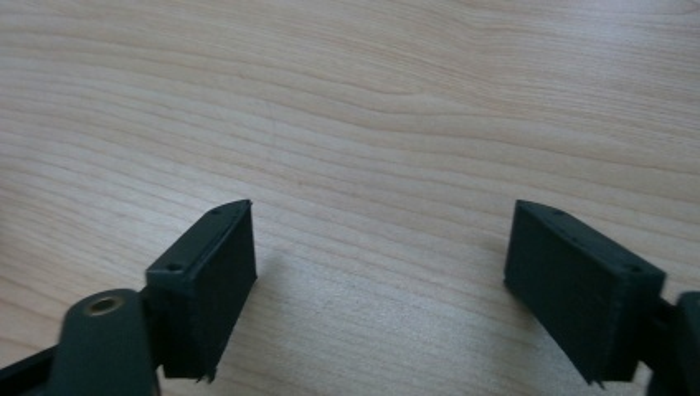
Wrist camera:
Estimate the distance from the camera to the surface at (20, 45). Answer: about 17.0 centimeters
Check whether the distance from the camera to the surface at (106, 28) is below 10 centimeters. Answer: no
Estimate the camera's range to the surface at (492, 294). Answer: about 10.7 centimeters
